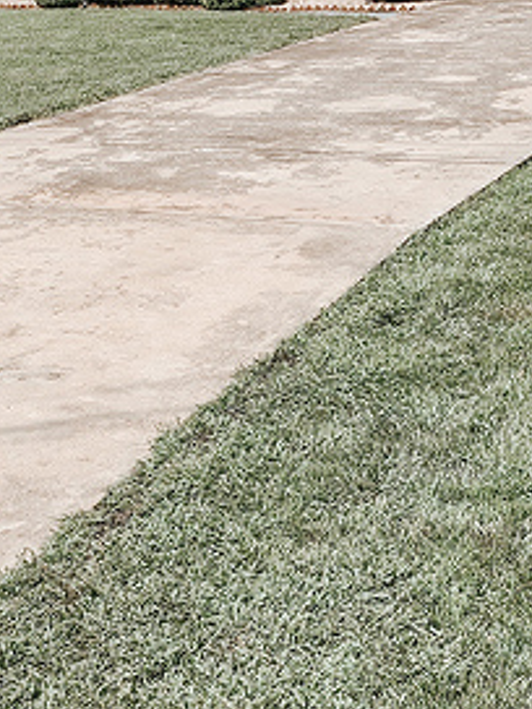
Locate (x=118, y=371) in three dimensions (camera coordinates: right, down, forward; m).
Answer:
(-0.44, 0.05, 3.77)

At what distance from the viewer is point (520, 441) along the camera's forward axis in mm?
3189

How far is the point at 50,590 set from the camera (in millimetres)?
2568

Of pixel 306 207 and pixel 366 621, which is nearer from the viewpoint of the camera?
pixel 366 621

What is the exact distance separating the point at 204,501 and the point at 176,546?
0.21 m

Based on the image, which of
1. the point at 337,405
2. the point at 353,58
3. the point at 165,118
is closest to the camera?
the point at 337,405

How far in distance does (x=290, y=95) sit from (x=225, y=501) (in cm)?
653

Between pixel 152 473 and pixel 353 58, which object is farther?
pixel 353 58

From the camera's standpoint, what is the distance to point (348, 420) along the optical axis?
335cm

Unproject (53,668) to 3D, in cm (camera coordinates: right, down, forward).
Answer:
(-39, 57, 231)

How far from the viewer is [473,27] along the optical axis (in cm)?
1275

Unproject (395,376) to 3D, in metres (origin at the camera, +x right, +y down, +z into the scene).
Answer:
(0.36, 0.06, 3.64)

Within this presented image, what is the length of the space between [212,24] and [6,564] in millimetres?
11914

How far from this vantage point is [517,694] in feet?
7.25

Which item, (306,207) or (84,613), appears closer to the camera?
(84,613)

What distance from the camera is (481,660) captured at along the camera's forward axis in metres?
2.30

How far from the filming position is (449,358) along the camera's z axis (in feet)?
12.4

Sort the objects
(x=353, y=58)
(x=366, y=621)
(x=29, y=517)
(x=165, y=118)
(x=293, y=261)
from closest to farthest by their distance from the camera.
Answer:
(x=366, y=621) → (x=29, y=517) → (x=293, y=261) → (x=165, y=118) → (x=353, y=58)

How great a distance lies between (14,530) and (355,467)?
82 cm

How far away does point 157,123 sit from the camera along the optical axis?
807 centimetres

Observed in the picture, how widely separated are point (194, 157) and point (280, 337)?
10.2 ft

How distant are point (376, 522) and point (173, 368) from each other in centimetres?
116

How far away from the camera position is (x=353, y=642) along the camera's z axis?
7.73ft
